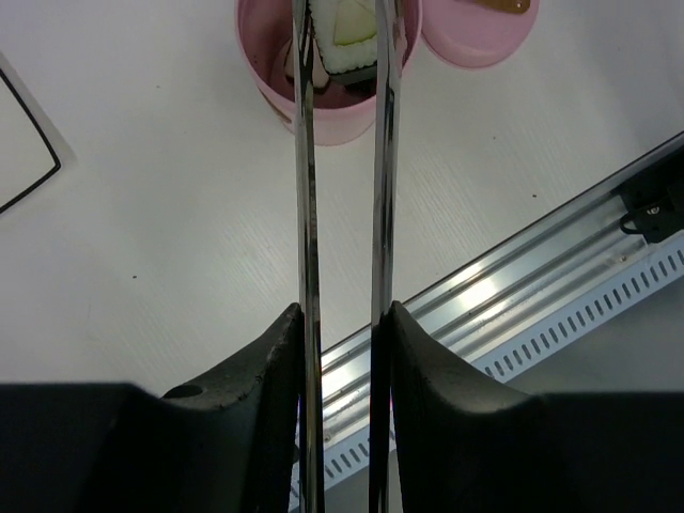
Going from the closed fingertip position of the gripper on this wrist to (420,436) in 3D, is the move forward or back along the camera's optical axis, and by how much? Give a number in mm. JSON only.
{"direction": "back", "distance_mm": 77}

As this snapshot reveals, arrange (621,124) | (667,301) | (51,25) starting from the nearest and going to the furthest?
(51,25) < (621,124) < (667,301)

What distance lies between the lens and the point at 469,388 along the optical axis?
0.249 feet

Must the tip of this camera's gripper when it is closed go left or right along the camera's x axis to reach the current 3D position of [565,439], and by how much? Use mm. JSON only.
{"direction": "right", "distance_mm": 19}

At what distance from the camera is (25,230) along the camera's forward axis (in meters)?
0.386

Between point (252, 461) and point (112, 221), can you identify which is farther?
point (112, 221)

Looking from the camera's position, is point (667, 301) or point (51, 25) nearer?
point (51, 25)

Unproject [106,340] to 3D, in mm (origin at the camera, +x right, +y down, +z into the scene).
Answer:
(-236, 80, 406)

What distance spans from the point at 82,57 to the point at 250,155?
0.168 meters

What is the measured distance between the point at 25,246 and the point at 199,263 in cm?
16.1

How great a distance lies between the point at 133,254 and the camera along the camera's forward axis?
1.298 ft

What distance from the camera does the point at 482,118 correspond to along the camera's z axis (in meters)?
0.396

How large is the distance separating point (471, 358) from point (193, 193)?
1.050 feet

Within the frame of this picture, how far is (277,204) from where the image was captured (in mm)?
397

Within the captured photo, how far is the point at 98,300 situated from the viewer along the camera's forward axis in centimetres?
40.0

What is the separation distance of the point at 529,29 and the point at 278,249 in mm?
302

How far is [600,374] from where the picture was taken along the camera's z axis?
1.455 ft

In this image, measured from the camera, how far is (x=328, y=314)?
41.6 cm

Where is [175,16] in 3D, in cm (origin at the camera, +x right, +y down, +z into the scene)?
(-15.2, -21.4, 36.7)

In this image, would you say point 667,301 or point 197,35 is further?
point 667,301

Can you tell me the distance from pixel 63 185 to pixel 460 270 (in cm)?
38.4

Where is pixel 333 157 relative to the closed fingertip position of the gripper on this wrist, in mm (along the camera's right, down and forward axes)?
(-11, -113, 244)

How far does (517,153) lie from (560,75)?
8.2 centimetres

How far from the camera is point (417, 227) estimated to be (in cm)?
40.9

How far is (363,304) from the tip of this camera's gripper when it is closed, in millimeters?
270

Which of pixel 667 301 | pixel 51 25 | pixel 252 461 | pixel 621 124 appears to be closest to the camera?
pixel 252 461

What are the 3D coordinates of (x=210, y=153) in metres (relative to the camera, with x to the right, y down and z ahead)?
(-0.128, -0.097, 0.386)
